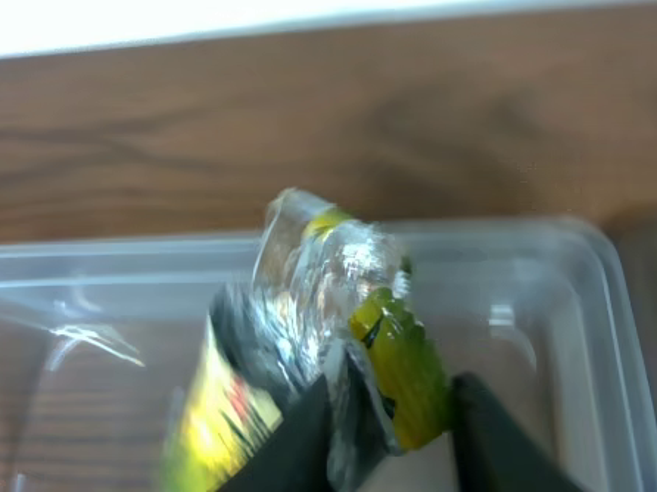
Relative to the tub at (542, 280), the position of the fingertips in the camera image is lower.
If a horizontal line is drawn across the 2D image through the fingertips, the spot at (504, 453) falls below it.
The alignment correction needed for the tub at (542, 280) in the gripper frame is 2.5 inches right and 1.6 inches down.
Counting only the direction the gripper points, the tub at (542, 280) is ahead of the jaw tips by 4.2 inches.
